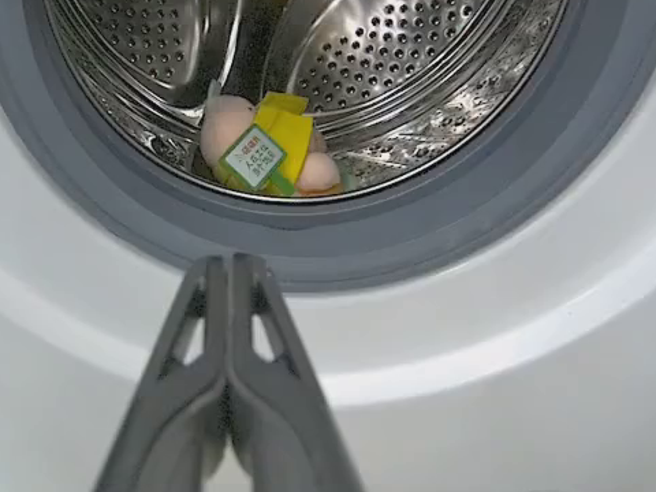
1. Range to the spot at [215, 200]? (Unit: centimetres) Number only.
45.3
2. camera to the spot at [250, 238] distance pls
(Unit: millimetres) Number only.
416
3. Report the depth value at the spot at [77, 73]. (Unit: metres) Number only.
0.384
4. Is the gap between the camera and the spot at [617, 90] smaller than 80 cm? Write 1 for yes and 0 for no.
1
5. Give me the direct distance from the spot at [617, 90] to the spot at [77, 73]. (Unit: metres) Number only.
0.298
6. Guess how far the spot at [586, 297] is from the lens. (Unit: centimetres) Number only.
42.5
